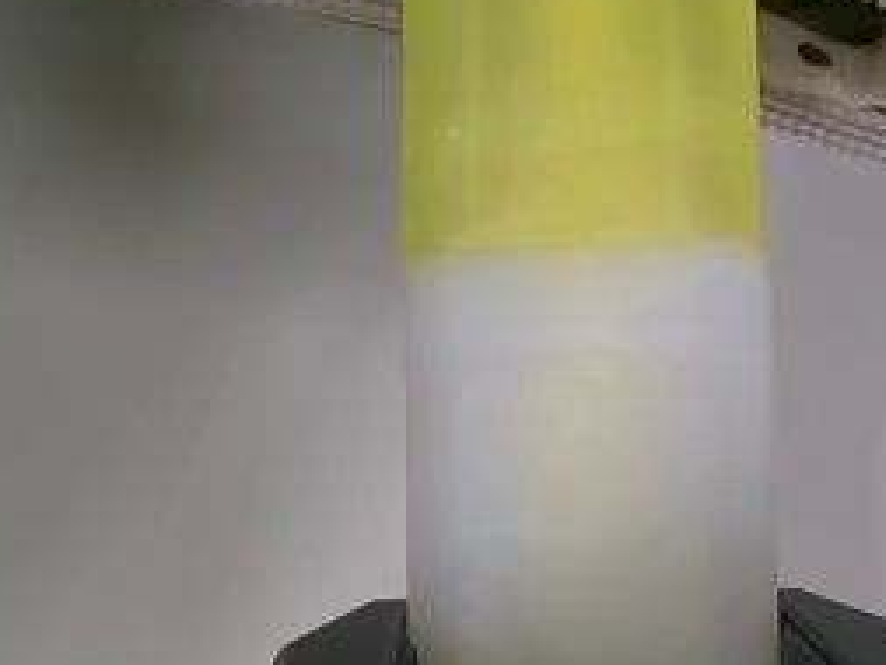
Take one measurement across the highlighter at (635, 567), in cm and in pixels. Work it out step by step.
Real size ≈ 2.3 cm
Endpoints: (411, 571), (772, 566)
Size in pixels = sqrt((772 - 411)^2 + (571 - 566)^2) = 361 px
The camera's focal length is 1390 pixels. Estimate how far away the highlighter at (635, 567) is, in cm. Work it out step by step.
Distance = focal length * real size / size in pixels = 1390 * 2.3 / 361 = 8.9 cm
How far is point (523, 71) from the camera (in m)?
0.09
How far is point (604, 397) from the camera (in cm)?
8.7
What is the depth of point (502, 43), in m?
0.09
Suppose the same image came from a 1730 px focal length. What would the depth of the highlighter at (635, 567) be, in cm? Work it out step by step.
Distance = focal length * real size / size in pixels = 1730 * 2.3 / 361 = 11.0 cm
